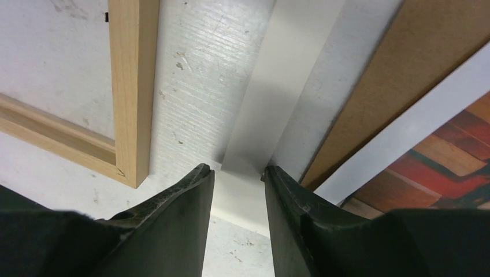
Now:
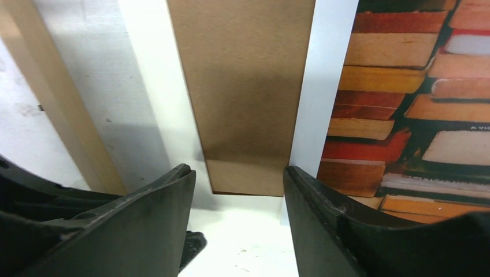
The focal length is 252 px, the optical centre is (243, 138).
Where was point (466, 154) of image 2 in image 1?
out of view
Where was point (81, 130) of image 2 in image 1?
[143, 65]
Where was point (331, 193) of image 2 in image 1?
on the gripper
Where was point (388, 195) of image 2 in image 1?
hidden
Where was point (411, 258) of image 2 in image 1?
on the gripper
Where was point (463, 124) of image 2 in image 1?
out of view
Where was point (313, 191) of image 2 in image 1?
on the gripper
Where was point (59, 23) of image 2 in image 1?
out of view
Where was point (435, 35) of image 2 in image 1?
out of view
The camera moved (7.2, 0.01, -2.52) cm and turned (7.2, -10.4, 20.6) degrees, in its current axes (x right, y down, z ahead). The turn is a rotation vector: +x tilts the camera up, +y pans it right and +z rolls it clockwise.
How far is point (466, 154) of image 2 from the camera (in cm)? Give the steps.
Match in image 1: out of view, so can't triangulate
Depth ≈ 12.3 cm
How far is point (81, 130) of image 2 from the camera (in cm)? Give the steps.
Match in image 1: (143, 65)
Lens distortion: small
With the camera's turn undone = (143, 65) rotated by (-7.2, 10.4, -20.6) degrees = (181, 130)
Parallax in x = 181 - 81 = 100 px
Pixels from centre = 181 - 243 = -62 px
Depth = (focal length · move right - pixels from centre · move ahead) / parallax = (252 · 7.2 - (-62) · (-2.52)) / 100 = (1814.4 - 156.24) / 100 = 1658.16 / 100 = 16.6 cm
